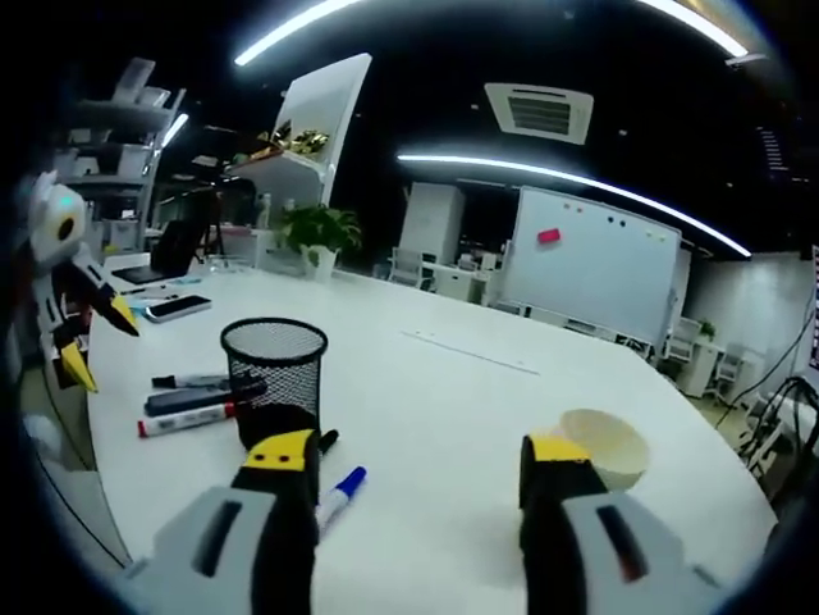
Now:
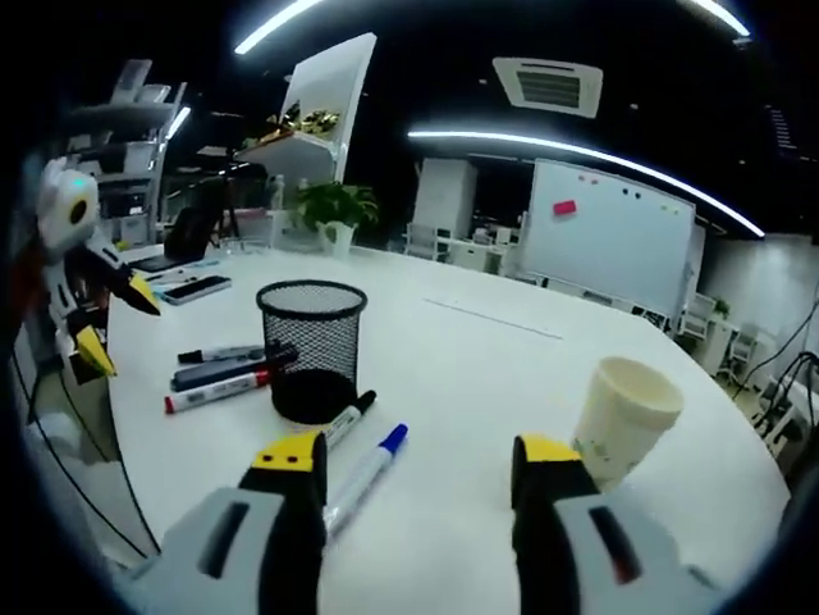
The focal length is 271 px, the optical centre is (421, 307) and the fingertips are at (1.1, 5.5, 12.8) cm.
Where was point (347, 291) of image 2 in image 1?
[311, 331]
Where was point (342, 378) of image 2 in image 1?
[307, 414]
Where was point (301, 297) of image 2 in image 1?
[265, 337]
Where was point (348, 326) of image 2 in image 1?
[307, 369]
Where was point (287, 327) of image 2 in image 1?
[250, 367]
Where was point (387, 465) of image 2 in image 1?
[342, 507]
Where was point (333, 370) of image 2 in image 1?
[298, 406]
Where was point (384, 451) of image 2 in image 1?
[340, 493]
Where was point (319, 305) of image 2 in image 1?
[280, 347]
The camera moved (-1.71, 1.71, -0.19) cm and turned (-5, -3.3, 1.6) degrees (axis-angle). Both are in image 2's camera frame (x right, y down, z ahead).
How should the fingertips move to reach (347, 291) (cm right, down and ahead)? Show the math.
Match in image 1: (311, 331)
Lens distortion: too large to triangulate
Depth by eye ≈ 23.1 cm
Right of the camera ≈ -6.5 cm
Down from the camera ≈ -1.4 cm
Offset = (right, down, depth) - fingertips = (-6.5, -1.4, 23.1) - (1.1, 5.5, 12.8) = (-7.6, -6.9, 10.3) cm
Between the fingers? no
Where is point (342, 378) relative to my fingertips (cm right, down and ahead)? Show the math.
Match in image 1: (307, 414)
Lens distortion: too large to triangulate
Depth by eye ≈ 19.4 cm
Right of the camera ≈ -6.0 cm
Down from the camera ≈ 5.4 cm
Offset = (right, down, depth) - fingertips = (-6.0, 5.4, 19.4) - (1.1, 5.5, 12.8) = (-7.1, -0.1, 6.6) cm
Between the fingers? no
